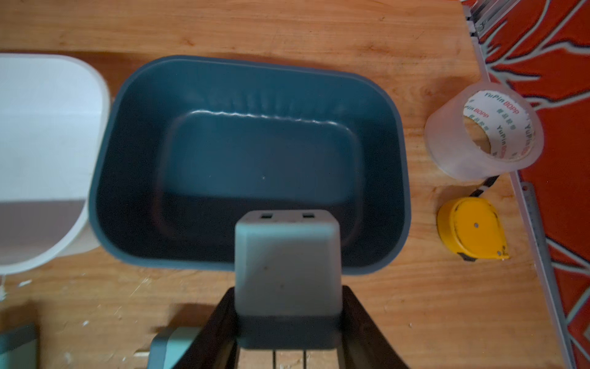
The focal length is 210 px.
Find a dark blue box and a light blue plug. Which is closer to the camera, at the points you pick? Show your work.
Dark blue box: pixel (105, 153), depth ≈ 15.8 cm
Light blue plug: pixel (288, 255), depth ≈ 7.7 cm
Compare the depths: 7.7 < 15.8
Closer: light blue plug
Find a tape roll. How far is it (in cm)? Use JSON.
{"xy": [482, 134], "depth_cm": 26.6}
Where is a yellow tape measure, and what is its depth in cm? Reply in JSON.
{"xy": [471, 228], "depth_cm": 21.3}
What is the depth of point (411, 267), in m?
0.22
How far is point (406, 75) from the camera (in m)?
0.28
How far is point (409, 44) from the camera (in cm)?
29.2
